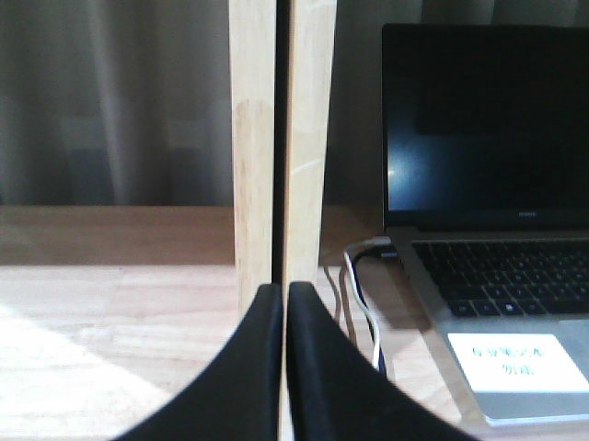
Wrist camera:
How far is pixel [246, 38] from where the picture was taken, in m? It's about 0.167 m away.
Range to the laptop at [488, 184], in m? That's 0.476 m.
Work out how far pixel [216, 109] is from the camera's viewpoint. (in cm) Depth: 55.3 cm.
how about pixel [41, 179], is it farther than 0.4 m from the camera Yes.
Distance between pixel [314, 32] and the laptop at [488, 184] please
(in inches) Estimated: 14.7 in.
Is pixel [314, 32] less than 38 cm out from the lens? Yes.
